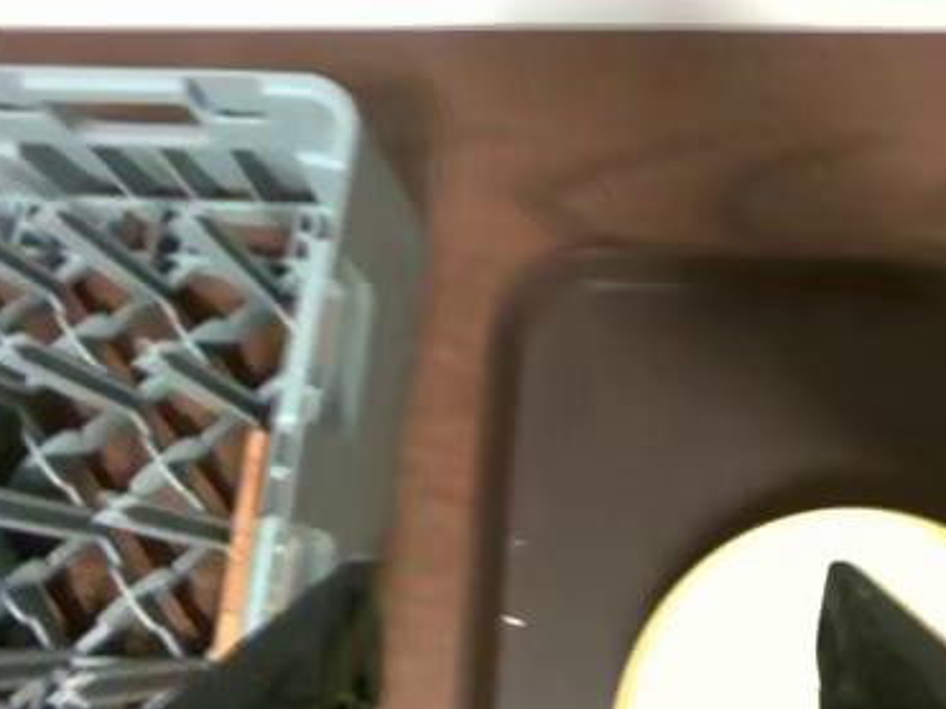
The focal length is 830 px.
(1) How far must I push the gripper forward so the fingertips line up with the black tray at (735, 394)?
Solution: Roughly 25.2 centimeters.
(2) Need to know: does aligning with the black tray require a leftward move of the jaws? Reply YES or NO.
Solution: NO.
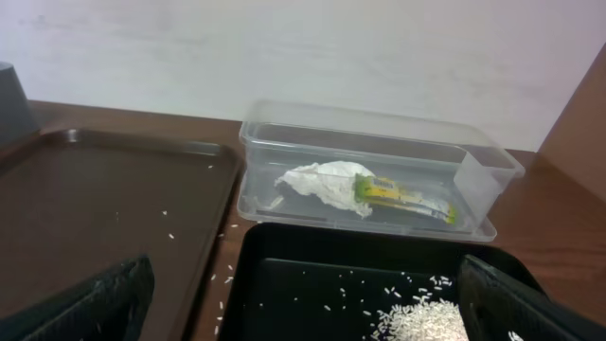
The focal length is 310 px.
(3) How far must I push the gripper forward so the fingertips line up with the black tray at (342, 257)?
Solution: Roughly 17.4 centimeters.
(4) Need to know: does aligning with the brown tray at (93, 184) require a leftward move of the jaws? Reply YES or NO.
Solution: YES.
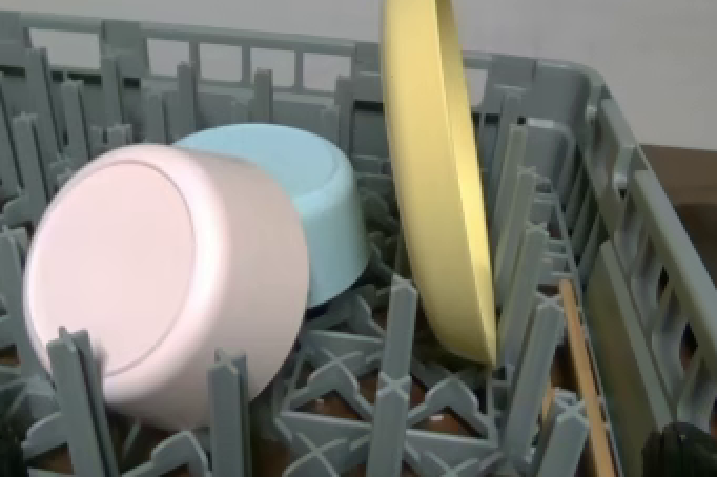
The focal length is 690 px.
(5) How far must I push the gripper forward so the fingertips line up with the yellow plate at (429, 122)?
Solution: Roughly 14.4 centimeters.
(6) Need to know: does aligning with the pink bowl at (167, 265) require a leftward move of the jaws? Reply YES or NO.
Solution: YES.
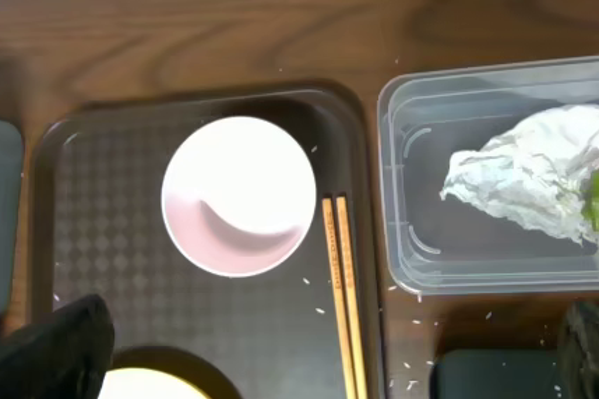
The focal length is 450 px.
(7) How far must I push the gripper forward so the fingertips line up with the pink bowl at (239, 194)?
Solution: Roughly 26.5 centimeters.
(8) Need to know: does aligning with the pink bowl require a leftward move of the jaws? Reply YES or NO.
Solution: YES.
